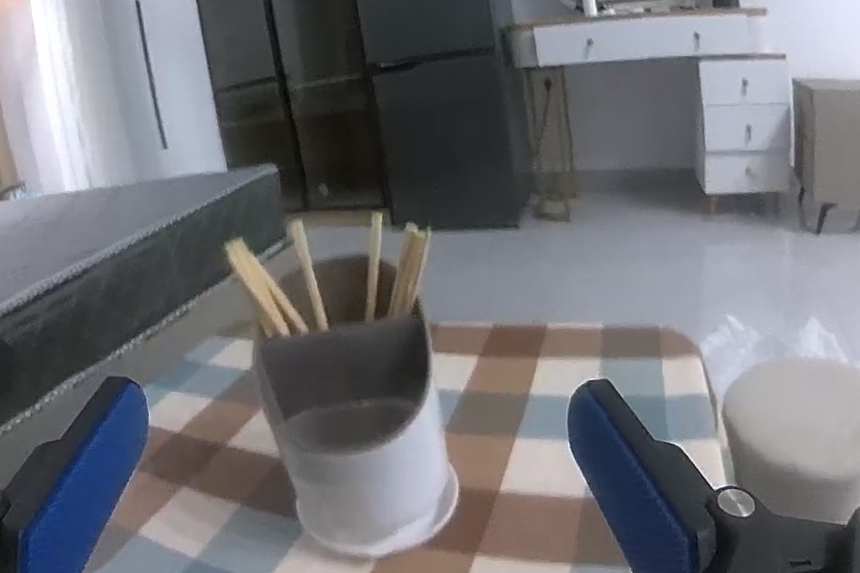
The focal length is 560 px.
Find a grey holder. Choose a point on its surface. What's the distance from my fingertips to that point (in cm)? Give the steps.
Where the fingertips would meet: at (365, 381), depth ≈ 12.9 cm
Grey holder: at (348, 397), depth ≈ 35.3 cm
Ahead = object depth - fingertip depth = 35.3 - 12.9 = 22.4 cm
Right of the fingertips ≈ -0.9 cm
Down from the fingertips ≈ 7.4 cm
Distance = sqrt(ahead^2 + right^2 + down^2) = sqrt(22.4^2 + (-0.9)^2 + 7.4^2) = 23.6 cm
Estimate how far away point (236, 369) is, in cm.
61.6
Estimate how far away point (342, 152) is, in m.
2.292
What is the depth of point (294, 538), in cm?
35.5
